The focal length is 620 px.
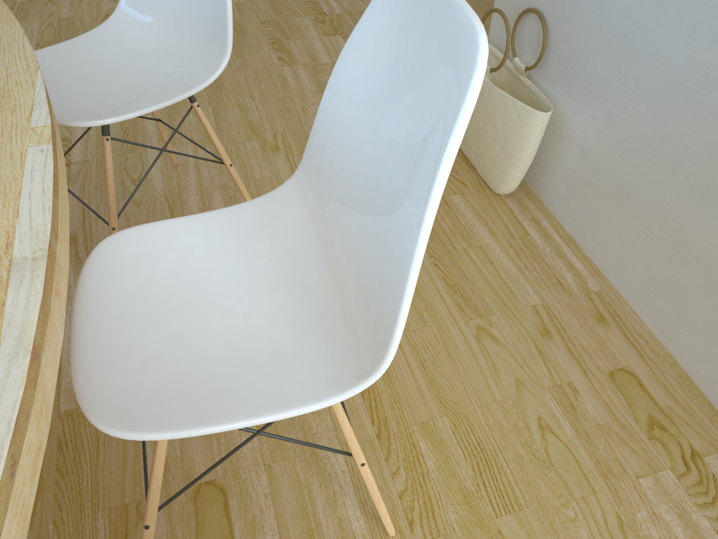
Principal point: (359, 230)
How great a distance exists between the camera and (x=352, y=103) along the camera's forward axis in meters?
0.88

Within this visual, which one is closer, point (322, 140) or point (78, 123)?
point (322, 140)

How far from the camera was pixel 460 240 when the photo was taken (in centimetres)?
170

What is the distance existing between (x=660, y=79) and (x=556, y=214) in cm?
55

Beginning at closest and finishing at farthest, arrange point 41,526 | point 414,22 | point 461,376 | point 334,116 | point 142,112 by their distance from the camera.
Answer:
point 414,22 → point 334,116 → point 41,526 → point 142,112 → point 461,376

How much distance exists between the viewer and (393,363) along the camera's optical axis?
1390 millimetres

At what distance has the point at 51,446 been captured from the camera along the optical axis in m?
1.22

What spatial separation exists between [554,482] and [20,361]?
1023mm

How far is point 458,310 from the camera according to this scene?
4.96 ft

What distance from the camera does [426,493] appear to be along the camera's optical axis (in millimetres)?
1169

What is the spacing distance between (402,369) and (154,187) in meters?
0.94

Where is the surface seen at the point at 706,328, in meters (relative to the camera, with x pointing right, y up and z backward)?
(0.74, -0.21, -1.31)

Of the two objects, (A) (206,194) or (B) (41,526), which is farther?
(A) (206,194)

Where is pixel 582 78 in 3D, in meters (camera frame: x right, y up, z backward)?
(0.56, 0.38, -1.56)

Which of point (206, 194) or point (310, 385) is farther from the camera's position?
point (206, 194)

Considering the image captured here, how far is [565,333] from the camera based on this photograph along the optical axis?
57.9 inches

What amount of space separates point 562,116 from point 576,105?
0.07 metres

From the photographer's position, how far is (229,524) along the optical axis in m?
1.12

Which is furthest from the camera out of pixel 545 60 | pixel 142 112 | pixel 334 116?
pixel 545 60

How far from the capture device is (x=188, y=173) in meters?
1.89

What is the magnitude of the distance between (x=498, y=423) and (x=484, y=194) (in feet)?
2.52

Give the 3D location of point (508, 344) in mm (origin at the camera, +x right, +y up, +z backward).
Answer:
(347, -264, -1440)

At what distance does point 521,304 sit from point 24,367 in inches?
48.8
